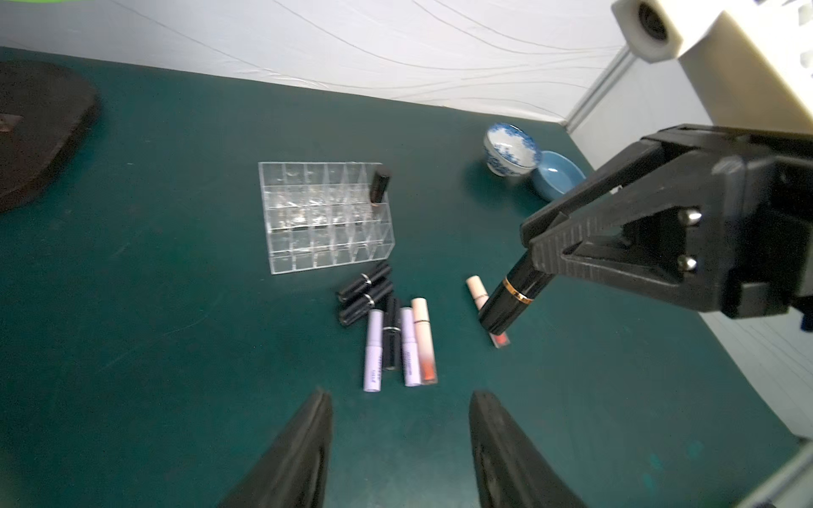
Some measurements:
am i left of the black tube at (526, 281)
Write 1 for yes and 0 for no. 1
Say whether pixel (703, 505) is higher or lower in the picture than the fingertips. Pixel (703, 505) is lower in the picture.
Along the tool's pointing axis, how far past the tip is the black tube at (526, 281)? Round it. 7 centimeters more.
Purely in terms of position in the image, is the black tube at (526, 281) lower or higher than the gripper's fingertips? In the image, the black tube at (526, 281) appears higher than the gripper's fingertips.
